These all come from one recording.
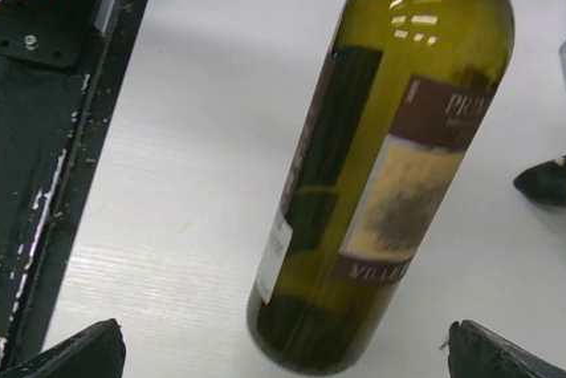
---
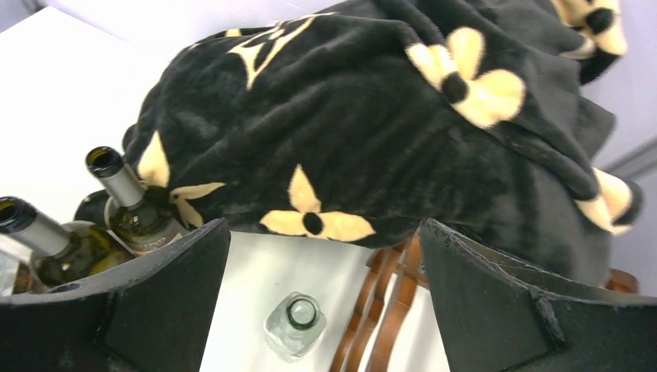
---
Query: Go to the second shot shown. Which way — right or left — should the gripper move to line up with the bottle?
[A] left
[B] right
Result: [A]
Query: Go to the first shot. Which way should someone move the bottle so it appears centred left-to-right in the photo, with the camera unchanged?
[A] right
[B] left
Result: [B]
